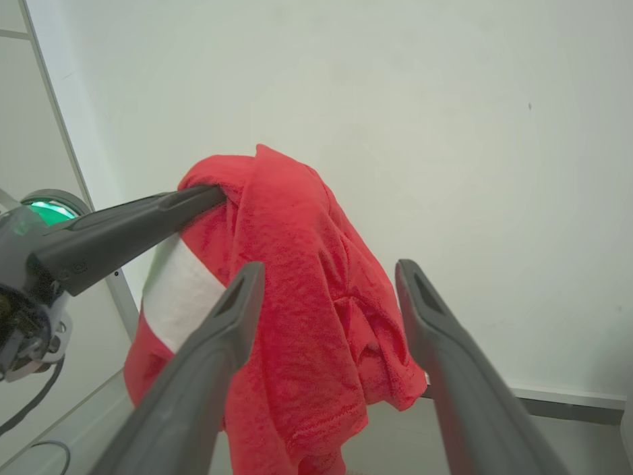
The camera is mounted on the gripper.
Question: Taking 340 millimeters as the threshold, is the red cloth located at (x=287, y=264) beyond it from the camera?
Options: Yes | No
Answer: No

Question: How far does the red cloth located at (x=287, y=264) sit from the surface at (x=311, y=41)?
Options: 1590 millimeters | 927 millimeters | 541 millimeters | 2726 millimeters
Answer: 541 millimeters

Question: Tell me if the surface at (x=259, y=235) is farther away than the surface at (x=569, y=449).
Options: Yes | No
Answer: No

Question: Estimate the depth separation of the surface at (x=160, y=19) relative to the surface at (x=311, y=41).
Options: 68 millimeters | 110 millimeters | 42 millimeters | 178 millimeters
Answer: 110 millimeters

Question: need distance the surface at (x=436, y=220) to the surface at (x=188, y=129)
Options: 549 millimeters | 186 millimeters | 266 millimeters | 382 millimeters
Answer: 549 millimeters

